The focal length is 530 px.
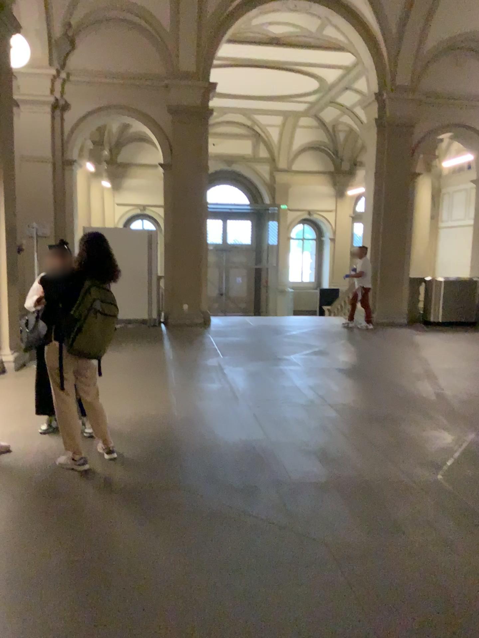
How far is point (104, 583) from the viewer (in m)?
2.41

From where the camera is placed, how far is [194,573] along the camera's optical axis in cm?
249

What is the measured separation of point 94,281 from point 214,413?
199 cm

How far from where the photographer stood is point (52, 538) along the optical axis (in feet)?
9.10

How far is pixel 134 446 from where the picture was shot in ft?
13.4

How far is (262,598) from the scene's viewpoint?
233 centimetres

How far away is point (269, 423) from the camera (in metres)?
4.68

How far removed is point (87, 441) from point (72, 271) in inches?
55.4

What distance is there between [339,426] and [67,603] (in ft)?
9.49

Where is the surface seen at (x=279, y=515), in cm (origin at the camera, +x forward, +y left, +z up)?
(306, -22, -115)

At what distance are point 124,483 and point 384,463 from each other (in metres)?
1.84

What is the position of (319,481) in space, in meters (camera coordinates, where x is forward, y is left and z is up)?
(3.54, -0.53, -1.10)

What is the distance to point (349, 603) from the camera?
231 centimetres

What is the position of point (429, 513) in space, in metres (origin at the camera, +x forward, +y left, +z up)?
(3.13, -1.11, -1.16)

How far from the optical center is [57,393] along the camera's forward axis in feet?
11.6

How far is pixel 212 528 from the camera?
2.90 meters
